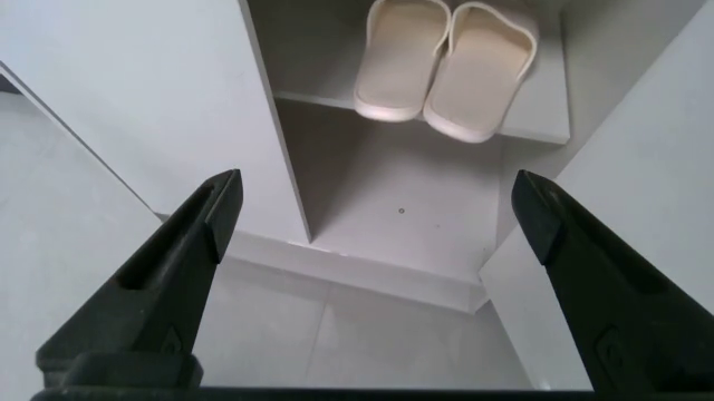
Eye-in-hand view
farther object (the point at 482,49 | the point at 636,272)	point at 482,49
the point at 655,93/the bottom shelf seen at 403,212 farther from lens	bottom shelf seen at 403,212
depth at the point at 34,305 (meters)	0.563
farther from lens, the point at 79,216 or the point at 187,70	point at 79,216
